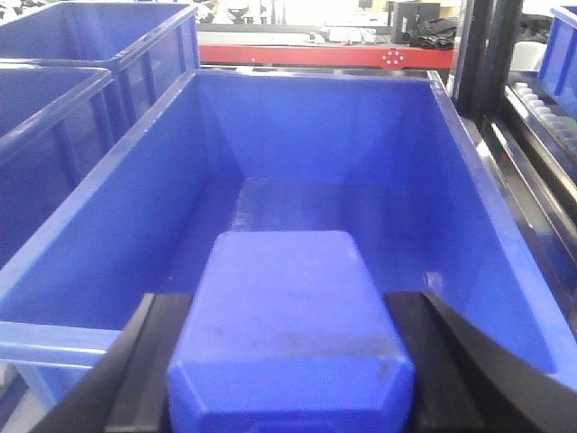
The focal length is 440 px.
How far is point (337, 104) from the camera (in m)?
0.66
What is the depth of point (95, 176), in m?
0.41
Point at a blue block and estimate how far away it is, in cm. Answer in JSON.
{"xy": [291, 346], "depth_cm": 7.2}
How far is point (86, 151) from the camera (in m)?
0.61
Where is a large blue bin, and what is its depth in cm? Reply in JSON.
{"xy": [371, 158], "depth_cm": 68.9}
